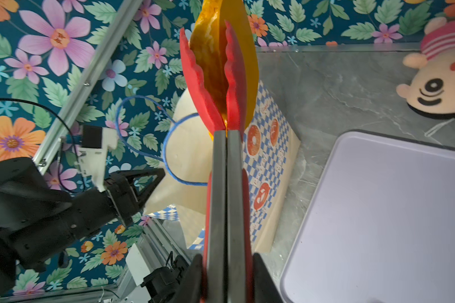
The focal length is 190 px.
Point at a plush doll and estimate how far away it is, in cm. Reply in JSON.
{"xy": [446, 92], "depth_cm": 31.4}
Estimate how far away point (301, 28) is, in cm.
58.4
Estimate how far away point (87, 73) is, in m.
0.466
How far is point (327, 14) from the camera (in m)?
0.504
